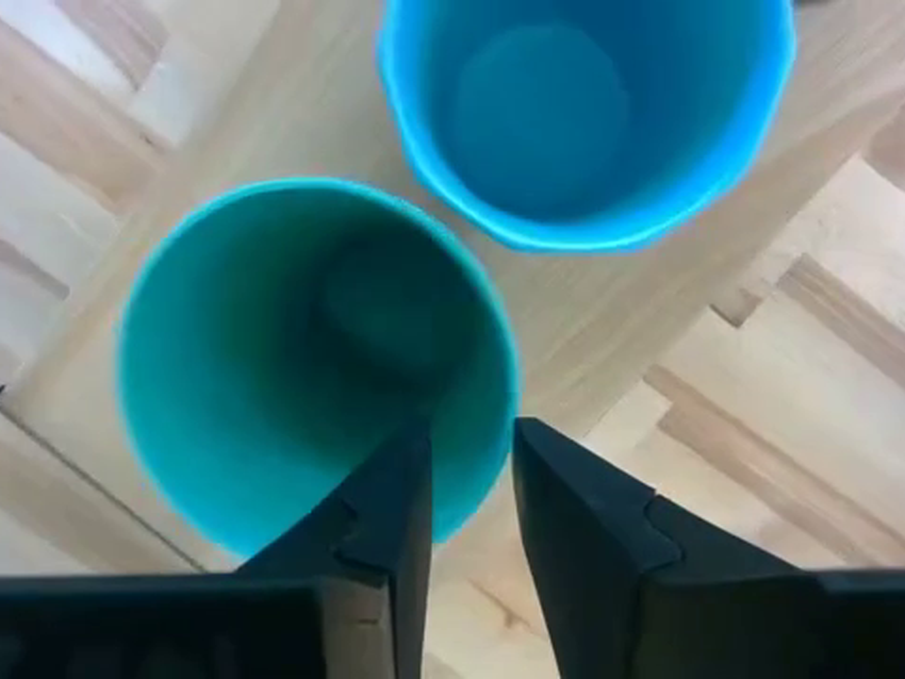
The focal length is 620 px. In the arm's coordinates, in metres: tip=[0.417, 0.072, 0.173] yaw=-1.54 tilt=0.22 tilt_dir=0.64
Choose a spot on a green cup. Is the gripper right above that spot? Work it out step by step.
Green cup: pixel (370, 331)
Where the gripper would land: (501, 325)
Offset right in the picture ≈ -0.049 m
Offset up in the picture ≈ -0.001 m
Picture right, in the arm's axes = (cos(yaw), sin(yaw)) = (cos(-1.54), sin(-1.54)) = (0.031, -1.000)
Picture up, in the arm's axes = (-sin(yaw), cos(yaw)) = (1.000, 0.031)
Move = offset right · picture right + offset up · picture up = -0.049 · (0.031, -1.000) + (-0.001) · (1.000, 0.031) = (-0.003, 0.049) m
Target = tip + move = (0.417, 0.072) + (-0.003, 0.049) = (0.414, 0.121) m
Distance to move = √((-0.003)² + 0.049²) = 0.049 m
Lined up (within 0.02 m)? 0.049 ≥ 0.02, so no
